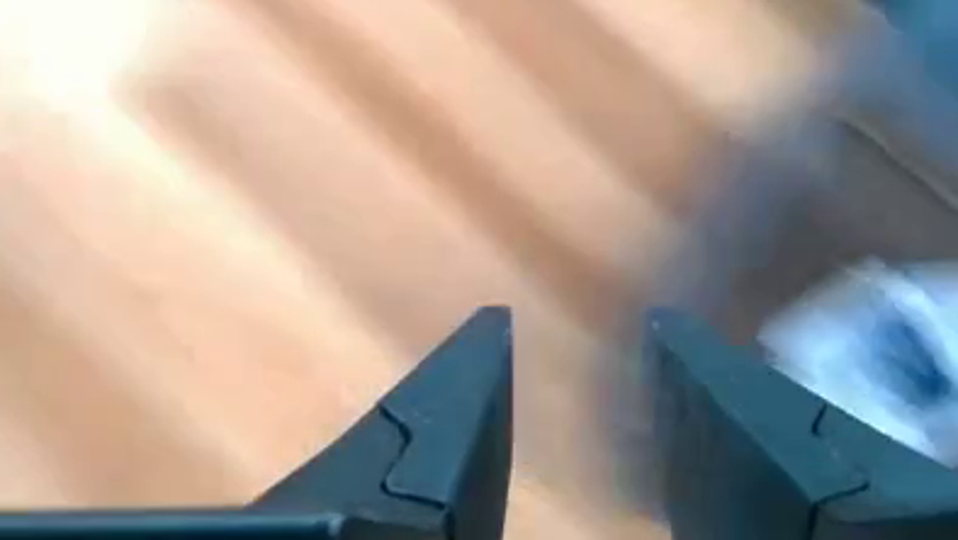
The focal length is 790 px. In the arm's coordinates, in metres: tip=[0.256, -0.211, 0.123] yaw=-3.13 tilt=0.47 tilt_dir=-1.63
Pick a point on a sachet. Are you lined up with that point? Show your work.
Sachet: pixel (905, 341)
Going straight down, the gripper lands at: (530, 309)
Error right in the picture: about 0.116 m
Error up in the picture: about -0.010 m
Picture right, in the arm's axes = (cos(yaw), sin(yaw)) = (cos(-3.13), sin(-3.13)) = (-1.000, -0.012)
Picture up, in the arm's axes = (-sin(yaw), cos(yaw)) = (0.012, -1.000)
Move = error right * picture right + error up * picture up = 0.116 * (-1.000, -0.012) + (-0.010) * (0.012, -1.000) = (-0.116, 0.009) m
Target = tip + move = (0.256, -0.211) + (-0.116, 0.009) = (0.140, -0.202) m
Distance to move = sqrt((-0.116)^2 + 0.009^2) = 0.116 m
Lined up (within 0.02 m)? 0.116 >= 0.02, so no
